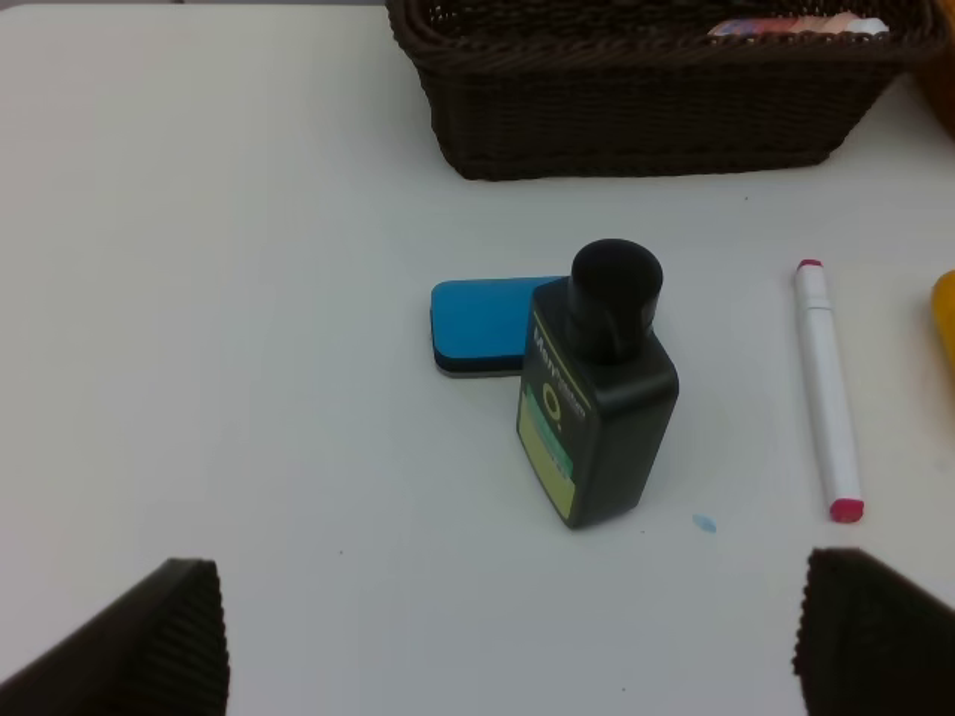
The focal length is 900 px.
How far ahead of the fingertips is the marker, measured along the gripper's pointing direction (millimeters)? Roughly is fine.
294
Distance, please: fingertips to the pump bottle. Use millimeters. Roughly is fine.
203
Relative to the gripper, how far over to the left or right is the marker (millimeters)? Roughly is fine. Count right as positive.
+161
